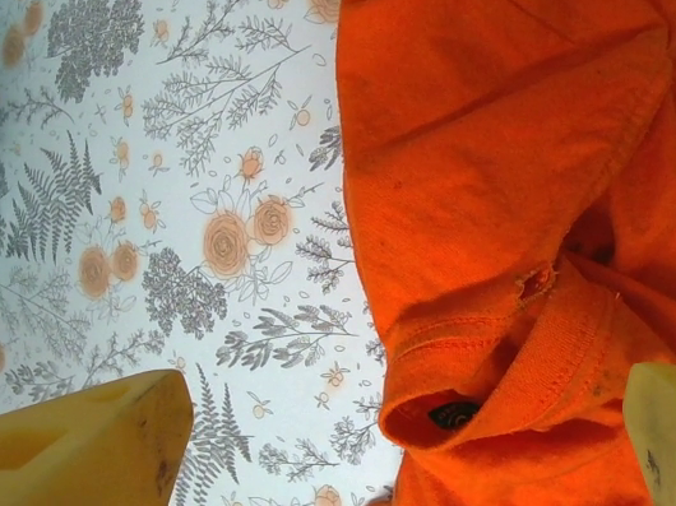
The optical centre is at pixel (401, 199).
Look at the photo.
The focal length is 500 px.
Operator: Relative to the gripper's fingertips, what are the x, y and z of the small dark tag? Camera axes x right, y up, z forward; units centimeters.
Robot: 1.8, -4.4, 8.9
